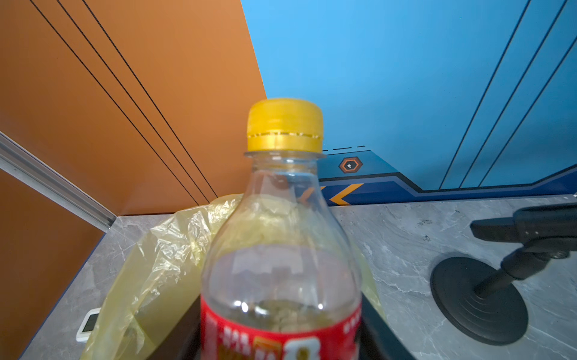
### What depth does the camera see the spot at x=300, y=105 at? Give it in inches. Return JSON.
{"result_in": 3.0}

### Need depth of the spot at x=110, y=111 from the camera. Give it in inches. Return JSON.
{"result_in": 14.9}

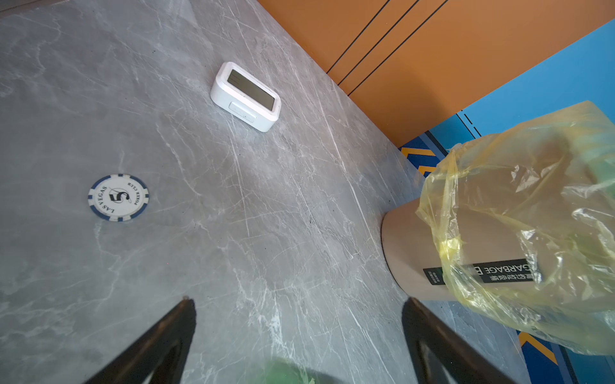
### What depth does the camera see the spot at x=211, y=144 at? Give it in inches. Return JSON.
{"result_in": 10.1}

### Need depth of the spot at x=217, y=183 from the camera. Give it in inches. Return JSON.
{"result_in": 9.6}

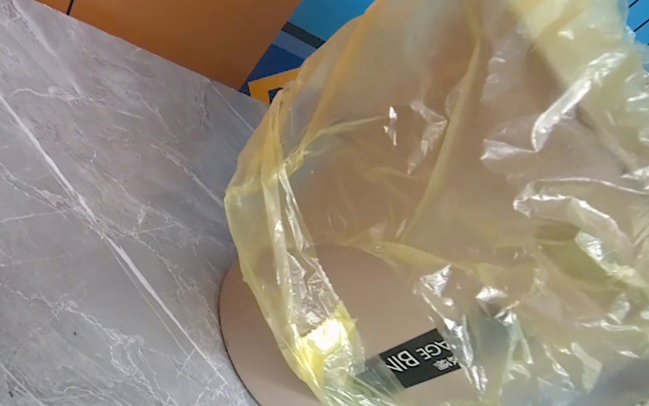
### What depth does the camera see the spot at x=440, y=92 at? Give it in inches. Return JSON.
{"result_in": 8.7}

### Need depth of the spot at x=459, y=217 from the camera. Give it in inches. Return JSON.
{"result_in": 8.2}

